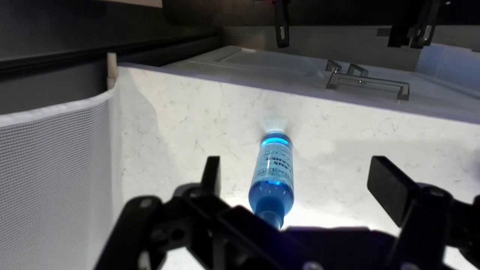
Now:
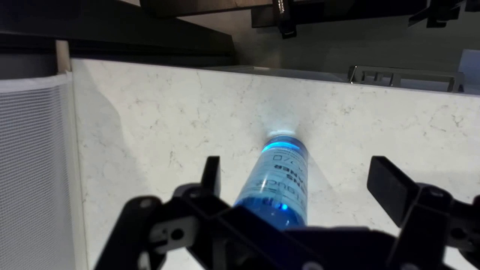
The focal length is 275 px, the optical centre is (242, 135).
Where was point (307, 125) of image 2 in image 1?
[297, 125]
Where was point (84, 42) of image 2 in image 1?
[120, 48]
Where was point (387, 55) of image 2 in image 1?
[360, 42]
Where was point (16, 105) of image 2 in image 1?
[99, 111]
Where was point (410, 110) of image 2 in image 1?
[366, 119]
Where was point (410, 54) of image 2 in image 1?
[380, 43]
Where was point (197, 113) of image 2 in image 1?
[218, 113]
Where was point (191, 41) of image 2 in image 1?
[189, 29]
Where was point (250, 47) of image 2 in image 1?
[236, 27]
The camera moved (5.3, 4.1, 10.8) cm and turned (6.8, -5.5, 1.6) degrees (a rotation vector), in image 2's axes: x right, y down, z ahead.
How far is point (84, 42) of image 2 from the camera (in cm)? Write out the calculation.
Same point in image 1: (120, 48)
Lens distortion: small
Corrected for the turn = (120, 48) rotated by (-6.8, 5.5, -1.6) degrees = (152, 88)
Parallax in x = 152 - 84 = 68 px
Pixels from centre = 152 - 242 = -90 px
Depth = (focal length × move right - pixels from centre × move ahead) / parallax = (275 × 5.3 - (-90) × 10.8) / 68 = (1457.5 - (-972)) / 68 = 2429.5 / 68 = 35.7 cm
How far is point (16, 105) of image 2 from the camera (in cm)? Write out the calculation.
Same point in image 1: (99, 111)
Lens distortion: small
Corrected for the turn = (99, 111) rotated by (-6.8, 5.5, -1.6) degrees = (131, 148)
Parallax in x = 131 - 16 = 115 px
Pixels from centre = 131 - 242 = -111 px
Depth = (focal length × move right - pixels from centre × move ahead) / parallax = (275 × 5.3 - (-111) × 10.8) / 115 = (1457.5 - (-1198.8)) / 115 = 2656.3 / 115 = 23.1 cm
